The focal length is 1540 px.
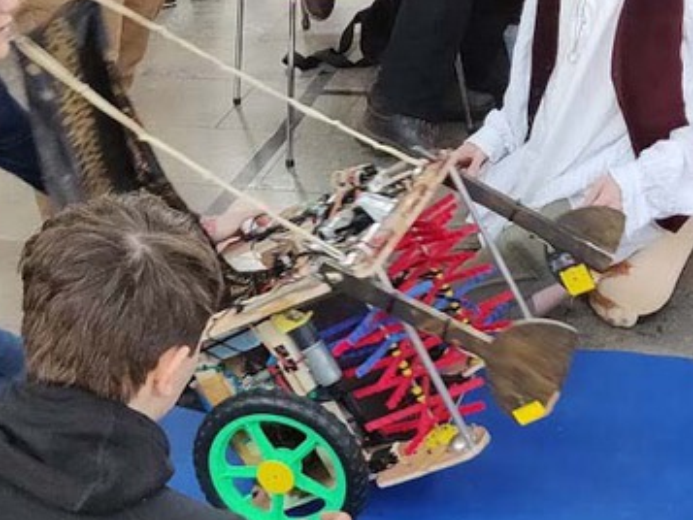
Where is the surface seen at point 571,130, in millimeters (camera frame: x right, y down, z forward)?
(454, -260, 3085)

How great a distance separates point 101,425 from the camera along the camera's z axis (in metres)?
1.39

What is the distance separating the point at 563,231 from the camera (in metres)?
2.59

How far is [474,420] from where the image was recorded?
288 centimetres

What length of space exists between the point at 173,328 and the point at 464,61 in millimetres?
2905

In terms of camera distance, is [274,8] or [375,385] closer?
[375,385]

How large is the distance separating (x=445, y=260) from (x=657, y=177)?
0.56m

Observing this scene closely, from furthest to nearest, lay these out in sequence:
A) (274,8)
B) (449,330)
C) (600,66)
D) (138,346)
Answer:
(274,8) > (600,66) > (449,330) > (138,346)

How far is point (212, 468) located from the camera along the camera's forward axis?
2540mm

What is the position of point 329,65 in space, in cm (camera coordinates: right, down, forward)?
(-5, -59, 464)

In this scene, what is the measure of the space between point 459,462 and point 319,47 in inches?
97.0

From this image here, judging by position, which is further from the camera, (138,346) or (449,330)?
(449,330)

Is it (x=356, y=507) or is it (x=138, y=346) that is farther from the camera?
(x=356, y=507)

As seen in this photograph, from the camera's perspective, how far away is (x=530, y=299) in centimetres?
291

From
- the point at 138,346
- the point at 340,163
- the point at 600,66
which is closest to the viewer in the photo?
the point at 138,346

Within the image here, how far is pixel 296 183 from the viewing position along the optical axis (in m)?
3.91

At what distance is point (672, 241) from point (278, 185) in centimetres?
115

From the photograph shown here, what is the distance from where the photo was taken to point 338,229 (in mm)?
2534

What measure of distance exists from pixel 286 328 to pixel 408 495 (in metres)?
0.42

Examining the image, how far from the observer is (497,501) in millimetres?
2633

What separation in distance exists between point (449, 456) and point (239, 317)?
1.40 ft

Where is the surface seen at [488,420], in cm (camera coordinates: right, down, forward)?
(26, 30, 288)

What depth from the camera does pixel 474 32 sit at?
4.20 metres
